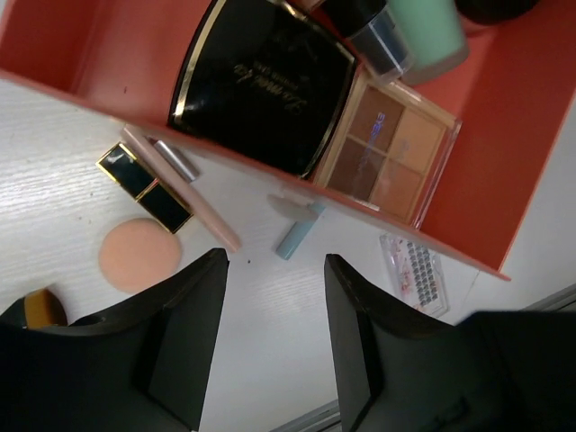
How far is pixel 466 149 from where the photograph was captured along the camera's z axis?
184 mm

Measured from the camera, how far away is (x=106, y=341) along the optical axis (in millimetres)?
53

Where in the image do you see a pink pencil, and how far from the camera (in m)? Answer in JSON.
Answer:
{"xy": [184, 190], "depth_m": 0.278}

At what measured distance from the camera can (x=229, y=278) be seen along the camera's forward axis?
0.31m

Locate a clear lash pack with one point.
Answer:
(413, 274)

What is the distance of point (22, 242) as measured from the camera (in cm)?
24.8

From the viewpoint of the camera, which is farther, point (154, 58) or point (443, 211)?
point (443, 211)

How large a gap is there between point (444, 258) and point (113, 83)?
37.6cm

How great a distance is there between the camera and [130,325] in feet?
0.23

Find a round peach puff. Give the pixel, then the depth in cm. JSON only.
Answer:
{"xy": [138, 256], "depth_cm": 27.1}

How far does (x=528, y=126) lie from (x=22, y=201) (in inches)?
12.17

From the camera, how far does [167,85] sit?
14.8 cm

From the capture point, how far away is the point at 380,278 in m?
0.37

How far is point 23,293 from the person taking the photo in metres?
0.25

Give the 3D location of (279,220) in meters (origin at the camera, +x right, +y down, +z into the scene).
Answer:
(-0.008, 0.001, 0.321)

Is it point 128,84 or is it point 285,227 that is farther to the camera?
point 285,227

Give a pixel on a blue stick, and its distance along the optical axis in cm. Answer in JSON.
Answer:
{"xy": [297, 232], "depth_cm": 32.1}

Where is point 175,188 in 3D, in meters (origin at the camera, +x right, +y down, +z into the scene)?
(-0.087, -0.024, 0.275)

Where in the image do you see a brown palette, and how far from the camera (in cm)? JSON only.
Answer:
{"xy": [391, 148], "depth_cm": 18.2}

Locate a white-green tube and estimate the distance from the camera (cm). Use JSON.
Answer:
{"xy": [428, 36], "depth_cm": 15.1}

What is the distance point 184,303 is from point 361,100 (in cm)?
12.4

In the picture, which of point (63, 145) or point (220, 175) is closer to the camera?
point (63, 145)

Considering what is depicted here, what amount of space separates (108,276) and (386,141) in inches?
8.81
